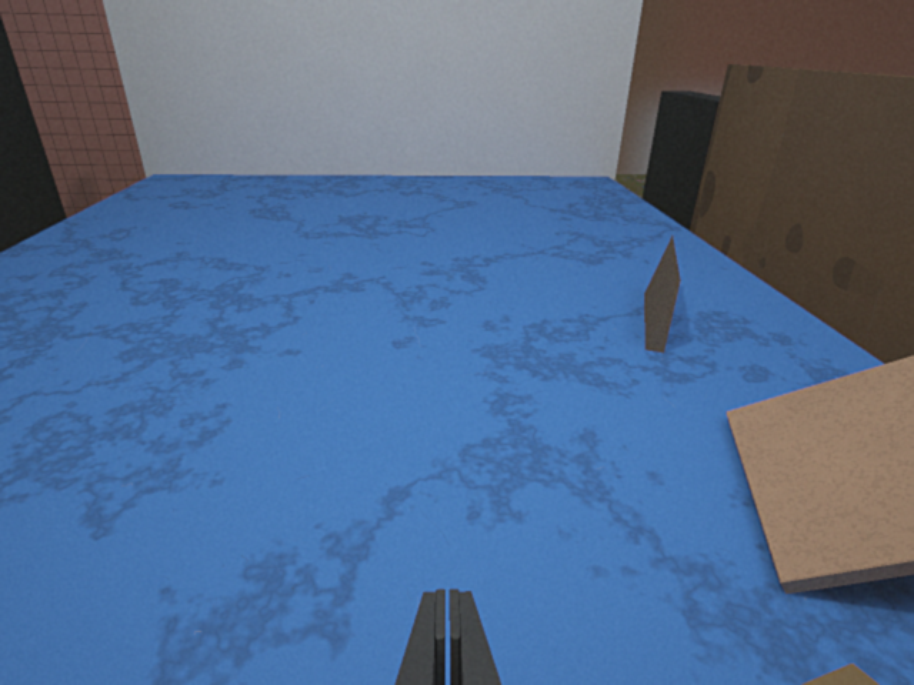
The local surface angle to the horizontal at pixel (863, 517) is 33°.
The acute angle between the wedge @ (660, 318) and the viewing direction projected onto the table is 16°.
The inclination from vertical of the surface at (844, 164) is 0°.
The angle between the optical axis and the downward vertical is 61°.
